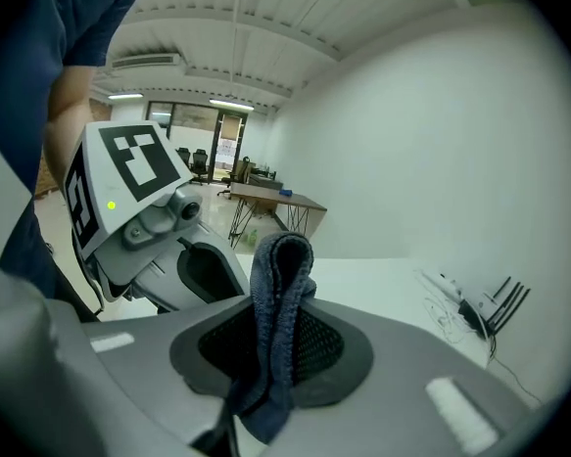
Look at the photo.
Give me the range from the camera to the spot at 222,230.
About 1.97 m from the camera.
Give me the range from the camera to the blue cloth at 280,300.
About 0.09 m from the camera.
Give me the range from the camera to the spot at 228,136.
About 3.93 m from the camera.
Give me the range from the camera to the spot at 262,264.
About 0.09 m from the camera.
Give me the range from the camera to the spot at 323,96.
About 1.58 m from the camera.
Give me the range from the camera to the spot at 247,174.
About 3.39 m from the camera.
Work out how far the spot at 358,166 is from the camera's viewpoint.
Roughly 1.16 m from the viewpoint.
